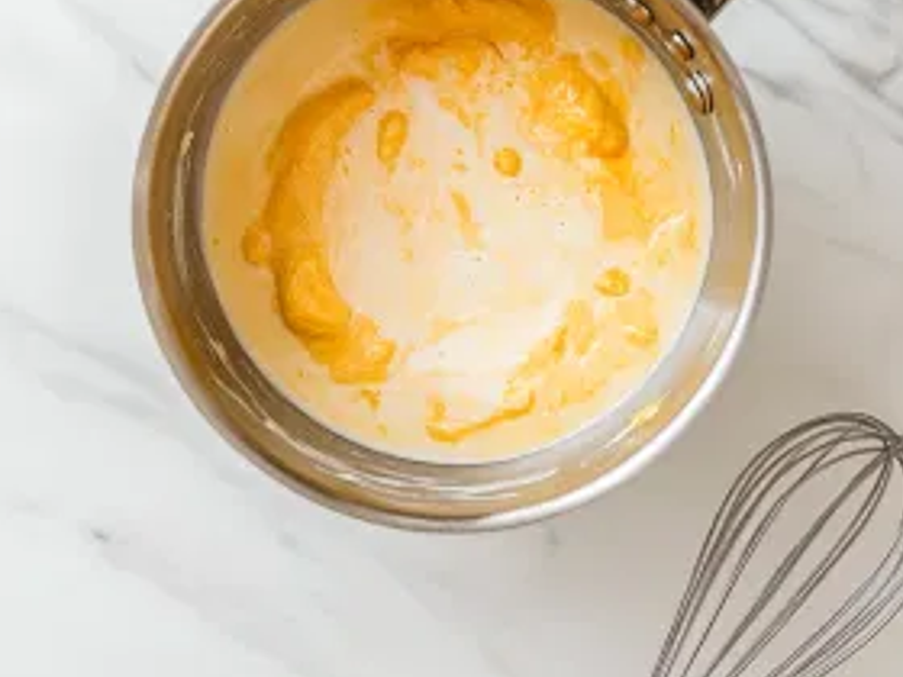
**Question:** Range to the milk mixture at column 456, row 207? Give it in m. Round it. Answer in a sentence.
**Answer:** From the viewpoint of this photo, the milk mixture at column 456, row 207 is 0.85 m away.

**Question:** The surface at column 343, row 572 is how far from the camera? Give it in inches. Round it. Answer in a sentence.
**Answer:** The surface at column 343, row 572 has a depth from the camera of 34 in.

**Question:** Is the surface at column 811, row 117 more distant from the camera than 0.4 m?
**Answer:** Yes.

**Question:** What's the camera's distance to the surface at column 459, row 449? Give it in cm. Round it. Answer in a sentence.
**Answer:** The estimated depth of the surface at column 459, row 449 from the camera is 85 cm.

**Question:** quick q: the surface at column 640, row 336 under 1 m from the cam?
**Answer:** Yes.

